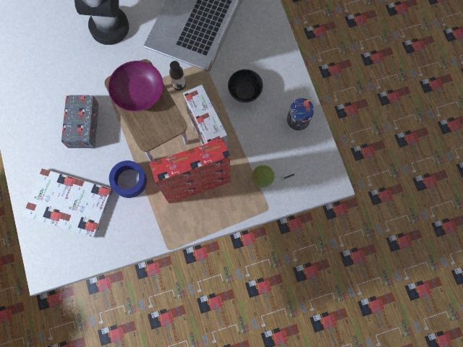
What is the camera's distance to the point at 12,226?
2443 millimetres

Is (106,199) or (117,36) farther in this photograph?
(117,36)

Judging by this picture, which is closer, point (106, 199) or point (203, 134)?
point (203, 134)

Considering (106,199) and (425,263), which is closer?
(106,199)

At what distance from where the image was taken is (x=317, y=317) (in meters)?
2.333

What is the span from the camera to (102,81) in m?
1.658

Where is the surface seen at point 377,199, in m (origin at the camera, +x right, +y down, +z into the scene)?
(0.729, 0.131, 2.477)

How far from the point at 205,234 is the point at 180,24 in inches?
28.50

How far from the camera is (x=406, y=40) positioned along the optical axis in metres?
2.703

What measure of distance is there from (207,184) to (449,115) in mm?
1663

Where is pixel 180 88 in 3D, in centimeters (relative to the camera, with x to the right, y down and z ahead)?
(-16.7, -27.9, 163.4)

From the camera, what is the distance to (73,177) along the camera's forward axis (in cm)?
155.0

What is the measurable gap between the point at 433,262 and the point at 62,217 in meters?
1.755

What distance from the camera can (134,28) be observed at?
1.708 meters

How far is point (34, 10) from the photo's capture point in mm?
1726

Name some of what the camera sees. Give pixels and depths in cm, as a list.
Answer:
- box (204, 116): 140.6 cm
- jar (300, 114): 151.9 cm

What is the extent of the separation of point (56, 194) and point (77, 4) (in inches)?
22.95

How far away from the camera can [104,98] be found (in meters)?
1.642
